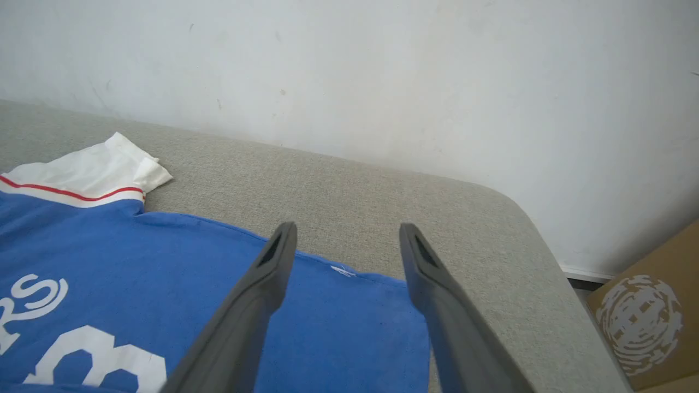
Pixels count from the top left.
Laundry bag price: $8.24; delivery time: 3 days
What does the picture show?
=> Two dark gripper fingers are above a blue jersey with white lettering, laid on a grey surface beside a white wall, with part of a cardboard box at the right.
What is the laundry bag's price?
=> The laundry bag's price is $8.24.
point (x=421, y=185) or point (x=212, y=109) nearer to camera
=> Point (x=421, y=185).
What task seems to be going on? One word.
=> Folding
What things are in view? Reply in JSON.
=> ["gripper fingers", "blue jersey", "grey surface", "white wall", "cardboard box"]
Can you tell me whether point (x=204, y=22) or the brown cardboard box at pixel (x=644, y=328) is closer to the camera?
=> Point (x=204, y=22).
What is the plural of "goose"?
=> The plural of "goose" is "geese".
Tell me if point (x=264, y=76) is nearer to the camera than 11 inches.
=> No.
